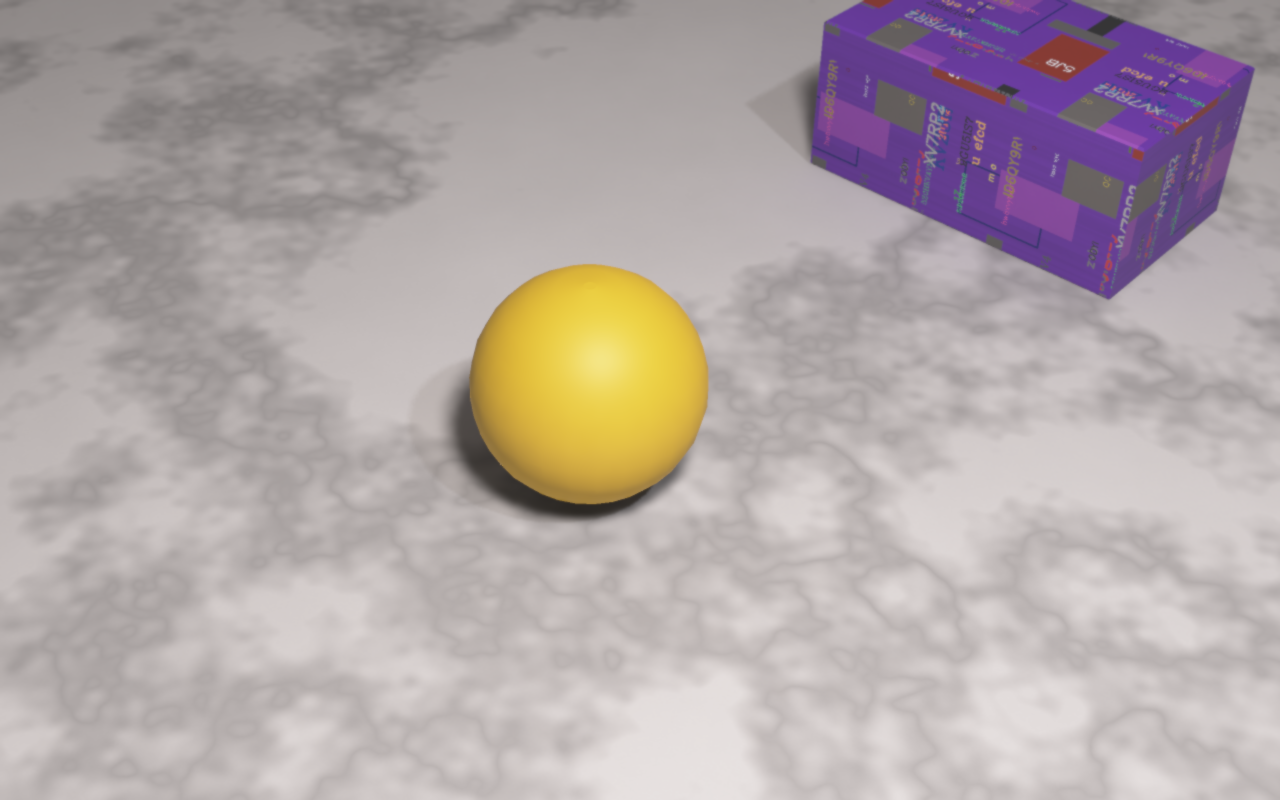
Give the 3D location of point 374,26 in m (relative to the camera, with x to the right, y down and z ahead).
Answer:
(-0.109, -0.154, 0.725)

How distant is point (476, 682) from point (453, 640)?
0.053ft

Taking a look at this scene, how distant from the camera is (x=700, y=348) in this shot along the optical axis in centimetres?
48.3

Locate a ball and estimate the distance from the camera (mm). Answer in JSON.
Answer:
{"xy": [589, 383], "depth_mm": 458}

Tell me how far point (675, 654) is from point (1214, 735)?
13.7 cm

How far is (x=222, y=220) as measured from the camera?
2.005 ft

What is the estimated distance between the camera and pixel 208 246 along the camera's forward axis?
1.964ft

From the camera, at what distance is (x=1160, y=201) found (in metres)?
0.580

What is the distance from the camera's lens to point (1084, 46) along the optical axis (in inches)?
23.66

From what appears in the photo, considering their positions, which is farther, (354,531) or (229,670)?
(354,531)

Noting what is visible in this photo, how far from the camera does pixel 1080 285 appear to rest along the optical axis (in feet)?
1.936

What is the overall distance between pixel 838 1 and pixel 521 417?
0.357m

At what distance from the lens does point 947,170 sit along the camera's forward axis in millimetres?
606

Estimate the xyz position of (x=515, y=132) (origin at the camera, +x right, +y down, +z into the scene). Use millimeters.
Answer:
(-47, -101, 662)

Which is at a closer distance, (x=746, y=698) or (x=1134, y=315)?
(x=746, y=698)

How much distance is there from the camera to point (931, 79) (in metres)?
0.592

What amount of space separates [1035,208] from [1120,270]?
3.5 centimetres

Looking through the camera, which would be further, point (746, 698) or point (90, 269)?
point (90, 269)
